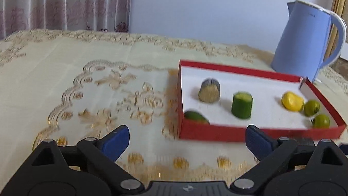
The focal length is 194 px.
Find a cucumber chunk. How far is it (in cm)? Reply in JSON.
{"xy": [242, 105], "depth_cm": 28.8}
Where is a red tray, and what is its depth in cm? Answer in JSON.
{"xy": [273, 121], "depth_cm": 30.9}
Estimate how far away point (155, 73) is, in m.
0.390
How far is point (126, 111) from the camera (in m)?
0.269
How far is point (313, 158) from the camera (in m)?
0.067
